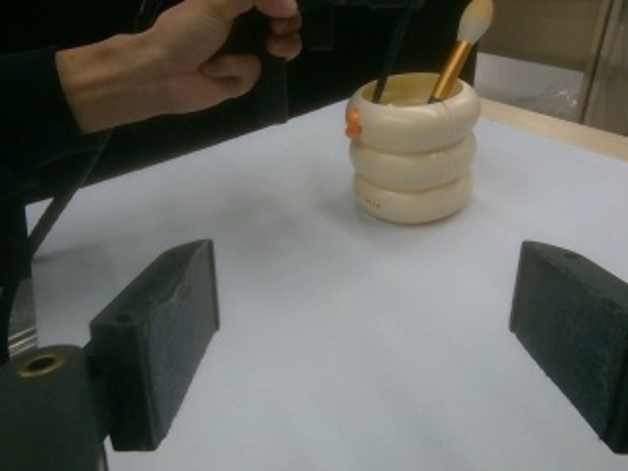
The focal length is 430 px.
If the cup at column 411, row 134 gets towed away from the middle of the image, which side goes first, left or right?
right
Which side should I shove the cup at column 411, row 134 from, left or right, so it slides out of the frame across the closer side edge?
left
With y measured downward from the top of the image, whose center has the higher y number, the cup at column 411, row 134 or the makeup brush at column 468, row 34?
the cup
